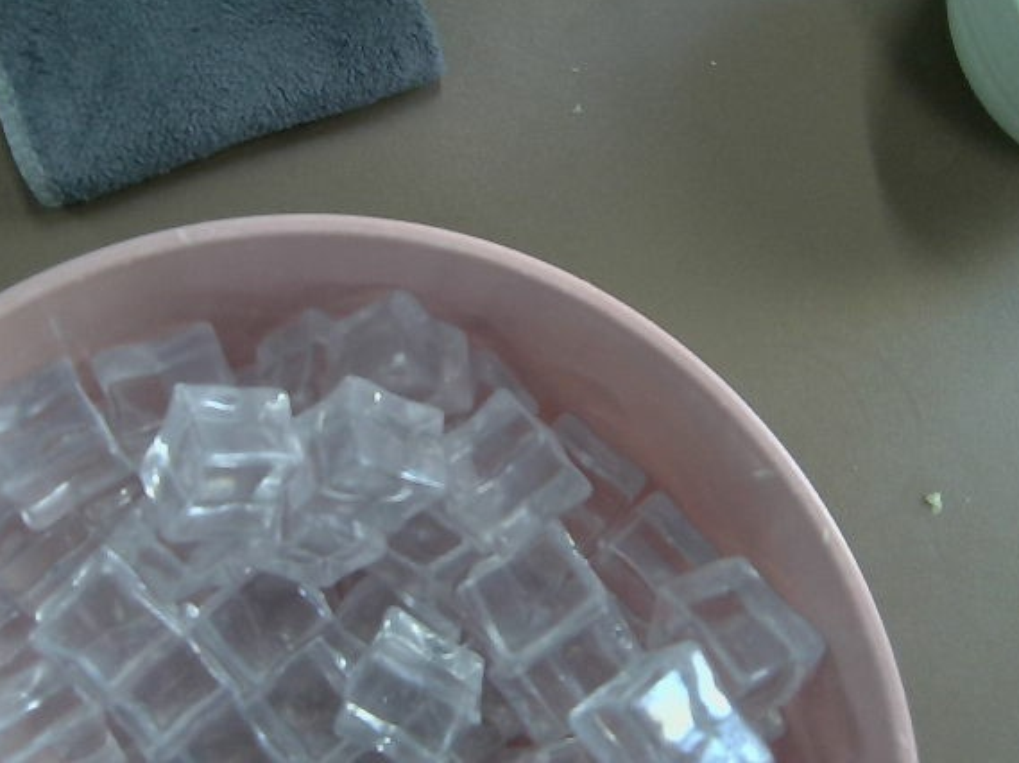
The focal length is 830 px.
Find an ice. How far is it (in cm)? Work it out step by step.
Pixel: (45, 450)
Edges: (5, 385), (78, 506)
Apparent size = √((78 - 5)² + (506 - 385)²) = 141 px
Physical size ≈ 2.7 cm
Depth = focal length × physical size / apparent size = 830 × 2.7 / 141 = 15.9 cm
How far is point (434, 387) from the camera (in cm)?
17.0
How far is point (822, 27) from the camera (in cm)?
26.8
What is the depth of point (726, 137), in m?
0.260
